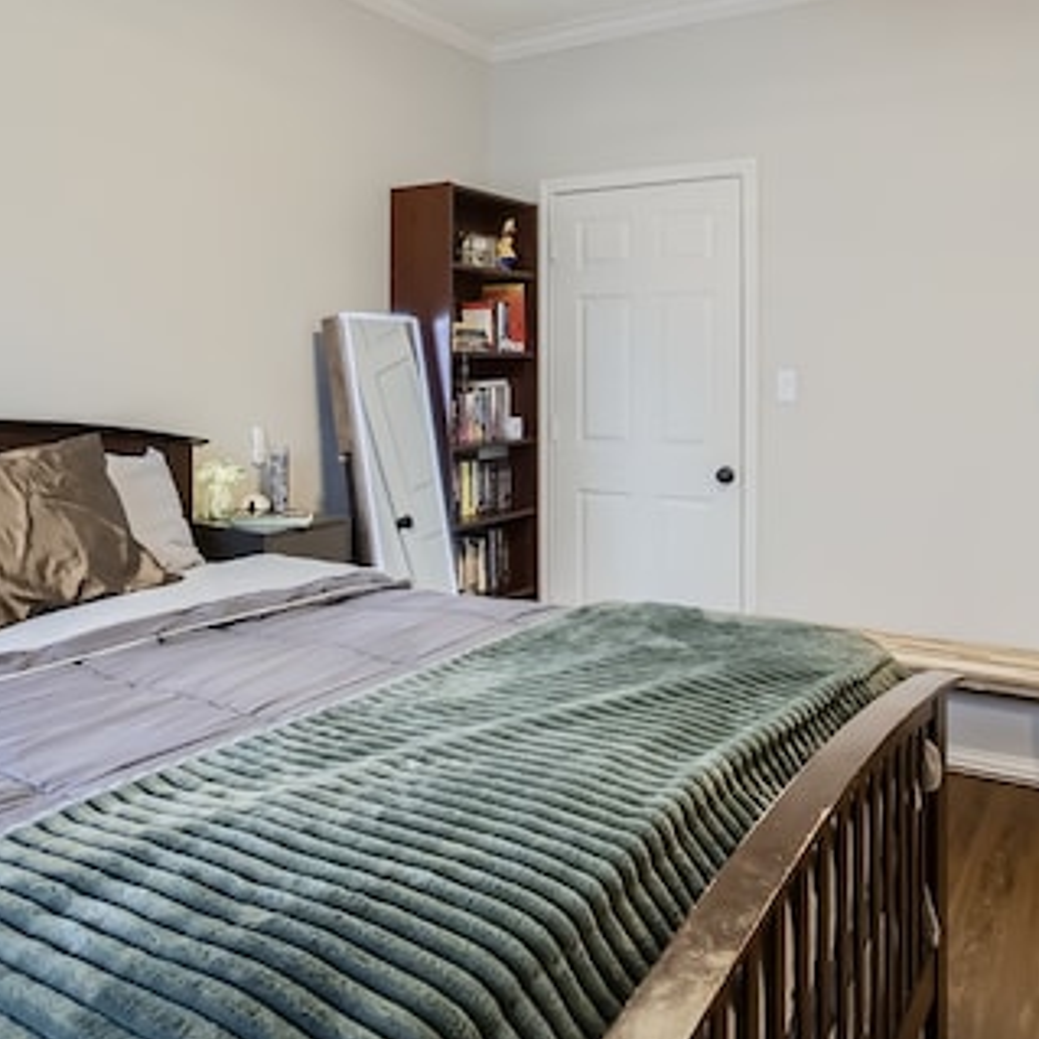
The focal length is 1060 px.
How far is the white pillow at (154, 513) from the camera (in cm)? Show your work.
Edges: (132, 455), (181, 575)
Actual size ≈ 33.2 cm
Size in pixels = √((181 − 132)² + (575 − 455)²) = 130 px
Distance from the camera = focal length × actual size ÷ size in pixels = 1060 × 33.2 ÷ 130 = 270.7 cm
